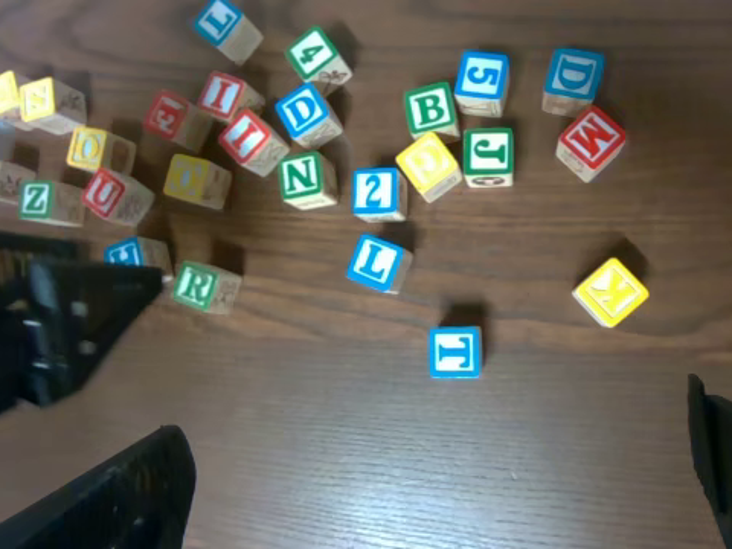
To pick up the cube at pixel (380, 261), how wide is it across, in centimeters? 3.5 cm
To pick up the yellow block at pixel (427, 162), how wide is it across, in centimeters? 3.1 cm
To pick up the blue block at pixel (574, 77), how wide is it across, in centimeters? 3.1 cm
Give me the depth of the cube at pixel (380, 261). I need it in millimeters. 315 mm
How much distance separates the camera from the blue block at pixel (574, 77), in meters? 0.302 m
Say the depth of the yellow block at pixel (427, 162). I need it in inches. 12.4 in
